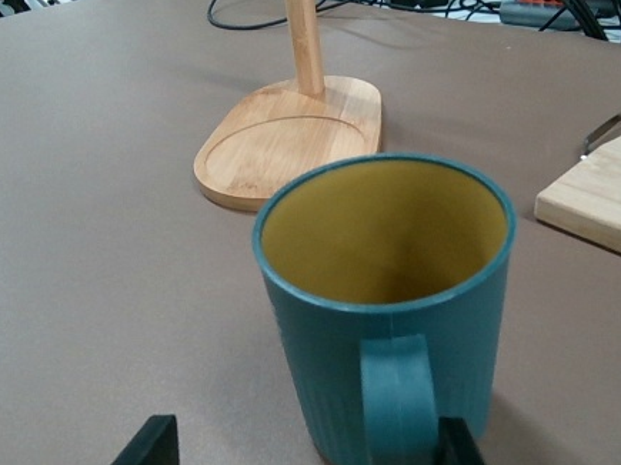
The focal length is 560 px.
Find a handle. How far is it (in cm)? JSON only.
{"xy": [401, 437], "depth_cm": 13.7}
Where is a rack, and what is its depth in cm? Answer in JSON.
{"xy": [301, 13], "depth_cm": 45.3}
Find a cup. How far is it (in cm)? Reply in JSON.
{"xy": [383, 284], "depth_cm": 24.0}
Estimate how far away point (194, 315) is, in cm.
29.2
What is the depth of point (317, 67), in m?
0.48
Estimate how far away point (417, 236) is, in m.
0.22
